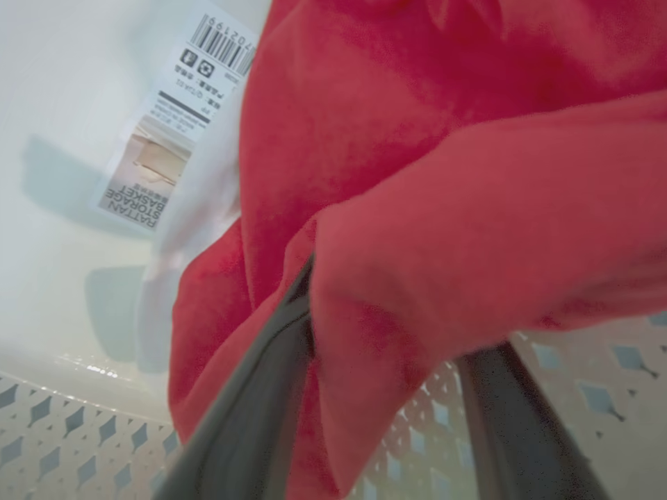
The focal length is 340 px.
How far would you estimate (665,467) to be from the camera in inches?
2.73

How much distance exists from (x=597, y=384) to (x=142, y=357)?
17.2cm

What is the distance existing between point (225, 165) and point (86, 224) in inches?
2.37

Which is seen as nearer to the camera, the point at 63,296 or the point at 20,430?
the point at 20,430

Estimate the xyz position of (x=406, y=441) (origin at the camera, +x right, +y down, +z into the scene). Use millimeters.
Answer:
(29, 76, 133)

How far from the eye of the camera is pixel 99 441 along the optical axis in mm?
138

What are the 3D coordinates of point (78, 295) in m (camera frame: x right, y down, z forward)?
(-0.103, 0.018, 0.148)

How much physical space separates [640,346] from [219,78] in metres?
0.165

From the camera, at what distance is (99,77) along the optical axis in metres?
0.127

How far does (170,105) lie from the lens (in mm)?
135

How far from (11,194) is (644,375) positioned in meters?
0.210

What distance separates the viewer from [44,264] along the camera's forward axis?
14.2 centimetres

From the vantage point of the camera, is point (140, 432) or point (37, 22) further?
point (140, 432)

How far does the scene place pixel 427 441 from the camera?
0.126 meters

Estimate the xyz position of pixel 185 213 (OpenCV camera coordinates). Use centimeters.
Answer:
(-5.9, -1.5, 14.2)

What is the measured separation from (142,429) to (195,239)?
0.268 ft

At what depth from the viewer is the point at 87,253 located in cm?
14.6

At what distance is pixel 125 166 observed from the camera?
0.457ft

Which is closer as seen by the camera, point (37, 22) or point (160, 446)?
point (37, 22)

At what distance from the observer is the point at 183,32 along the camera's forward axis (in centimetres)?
12.8

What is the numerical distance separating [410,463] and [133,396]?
0.389 feet
